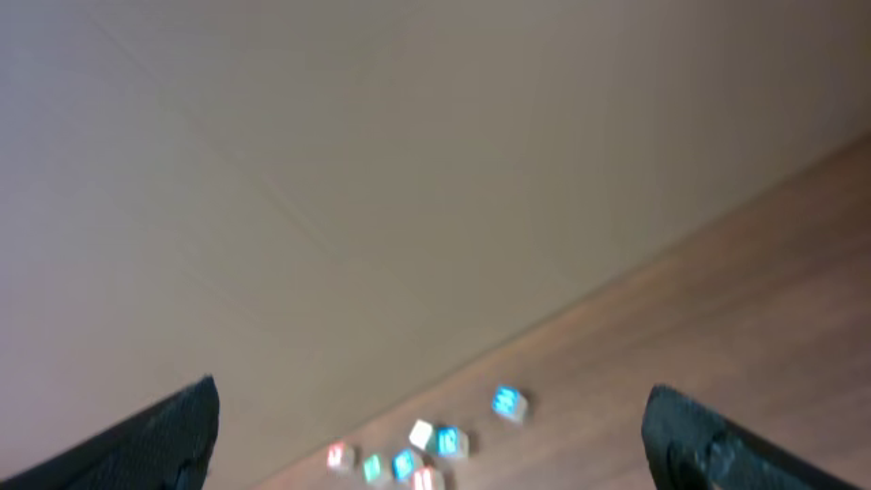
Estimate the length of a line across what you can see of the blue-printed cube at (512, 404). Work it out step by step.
True size ≈ 4.4 cm
Edges: (494, 398), (526, 409)
Size in the image = √((526 - 494)² + (409 - 398)²) = 34 px
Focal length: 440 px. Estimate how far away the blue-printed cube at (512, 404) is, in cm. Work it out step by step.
Depth = focal length · true size / size in the image = 440 · 4.4 / 34 = 56.9 cm
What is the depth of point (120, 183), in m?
0.440
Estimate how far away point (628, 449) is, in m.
0.479
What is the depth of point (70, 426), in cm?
64.4
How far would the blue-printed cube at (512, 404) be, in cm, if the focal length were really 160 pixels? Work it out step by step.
Depth = focal length · true size / size in the image = 160 · 4.4 / 34 = 20.7 cm
